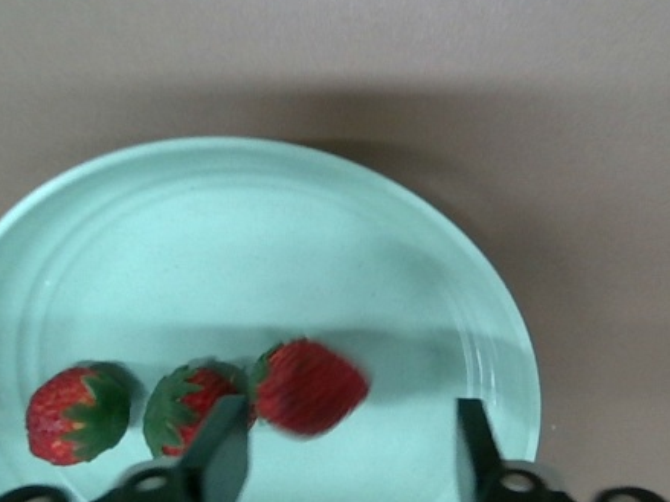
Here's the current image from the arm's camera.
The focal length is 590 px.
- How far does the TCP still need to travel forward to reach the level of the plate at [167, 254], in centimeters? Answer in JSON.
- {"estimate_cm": 4.0}
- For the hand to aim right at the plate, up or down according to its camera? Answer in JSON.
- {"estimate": "up"}
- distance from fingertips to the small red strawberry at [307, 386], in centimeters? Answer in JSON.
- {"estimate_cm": 2.3}
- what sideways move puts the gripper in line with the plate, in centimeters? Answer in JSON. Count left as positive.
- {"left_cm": 6.5}
